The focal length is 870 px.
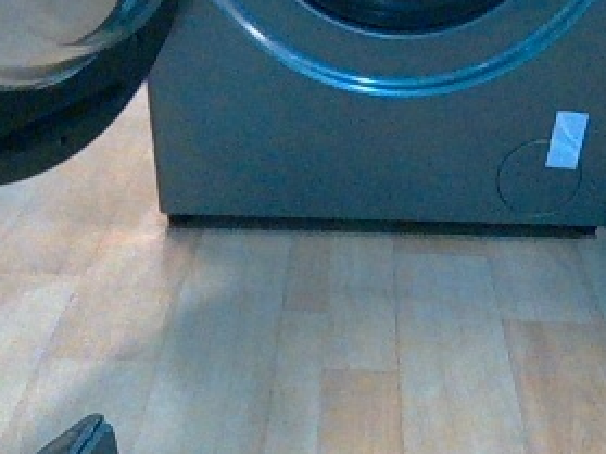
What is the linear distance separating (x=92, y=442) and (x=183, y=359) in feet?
2.949

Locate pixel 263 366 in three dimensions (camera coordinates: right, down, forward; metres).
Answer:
(-0.042, 0.156, 0.968)

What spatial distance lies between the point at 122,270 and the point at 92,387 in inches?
8.73

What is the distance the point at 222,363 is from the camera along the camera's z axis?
3.189ft

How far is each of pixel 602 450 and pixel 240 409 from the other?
38.0 cm

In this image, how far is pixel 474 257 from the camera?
45.35 inches

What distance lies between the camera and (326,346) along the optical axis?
0.997m

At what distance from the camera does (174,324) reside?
103.3cm

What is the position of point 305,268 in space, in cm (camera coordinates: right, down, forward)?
(0.5, 5.4, 112.7)

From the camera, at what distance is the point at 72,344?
3.294 feet

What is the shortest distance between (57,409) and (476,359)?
0.459 m

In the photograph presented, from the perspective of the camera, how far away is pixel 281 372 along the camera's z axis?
0.961 m

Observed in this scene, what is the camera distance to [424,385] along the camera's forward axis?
0.942 meters

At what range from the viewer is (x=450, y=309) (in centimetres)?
105.5

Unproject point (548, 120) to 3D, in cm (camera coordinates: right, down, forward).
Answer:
(31.3, -13.5, 109.3)

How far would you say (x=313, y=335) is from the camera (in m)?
1.015
